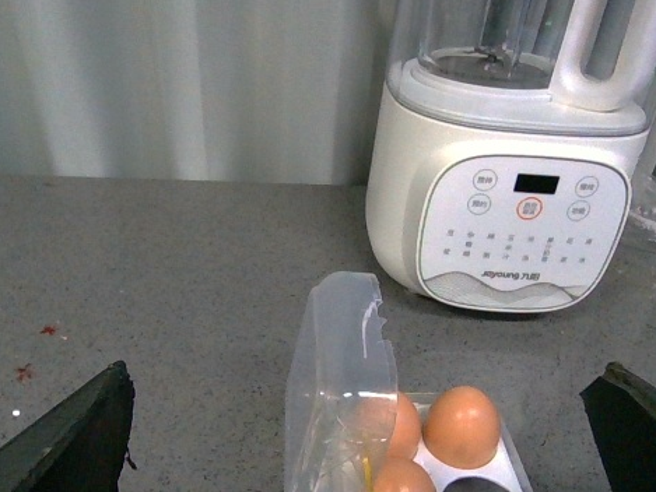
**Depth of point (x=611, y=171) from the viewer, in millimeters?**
399 millimetres

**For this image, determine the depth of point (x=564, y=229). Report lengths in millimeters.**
419 millimetres

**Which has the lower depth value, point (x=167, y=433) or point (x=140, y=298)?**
Point (x=167, y=433)

